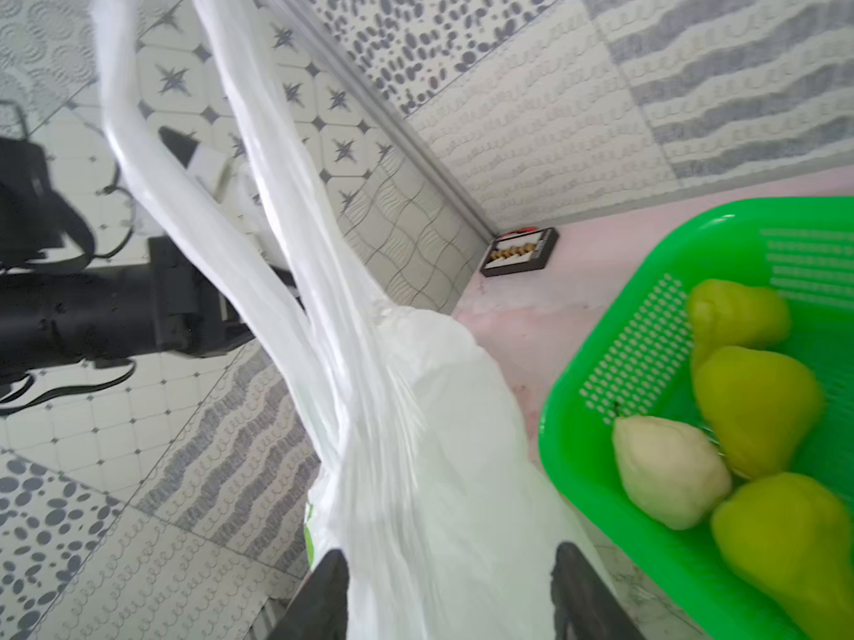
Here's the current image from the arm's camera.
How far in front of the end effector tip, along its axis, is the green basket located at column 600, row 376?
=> 25.5 cm.
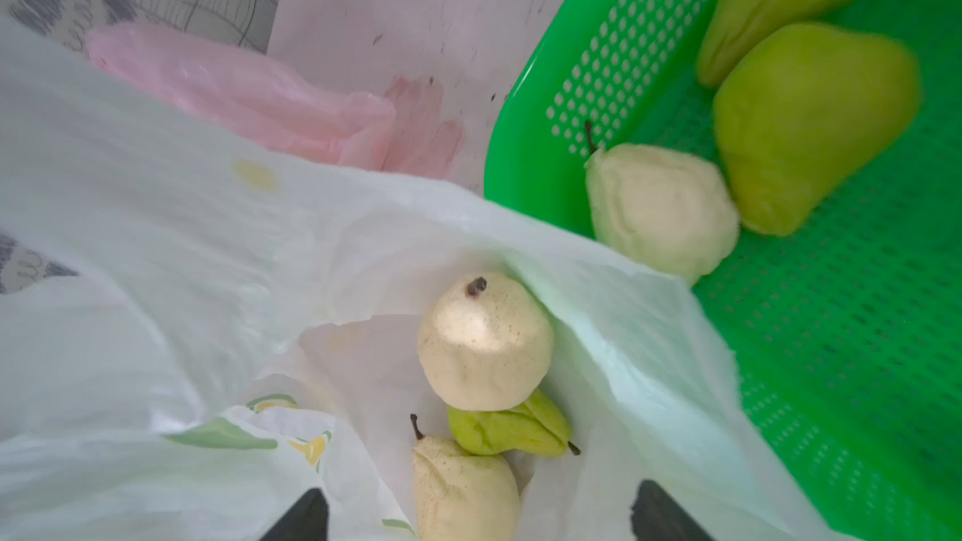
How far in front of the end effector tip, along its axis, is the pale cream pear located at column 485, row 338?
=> 9.8 cm.
